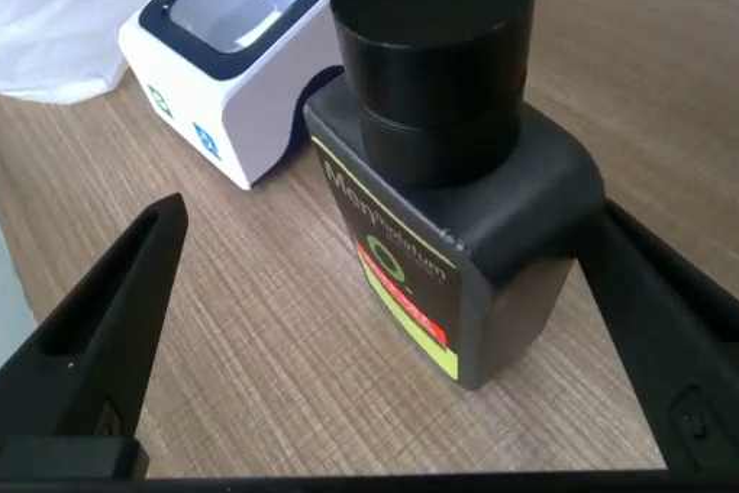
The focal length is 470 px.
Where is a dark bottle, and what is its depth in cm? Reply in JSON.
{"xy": [468, 189], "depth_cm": 9.1}
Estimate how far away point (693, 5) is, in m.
0.23
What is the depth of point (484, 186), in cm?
9.0
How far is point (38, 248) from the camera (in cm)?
24.4
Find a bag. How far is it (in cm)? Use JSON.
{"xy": [2, 31], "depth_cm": 25.9}
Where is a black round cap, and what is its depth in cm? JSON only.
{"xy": [432, 23], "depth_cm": 6.6}
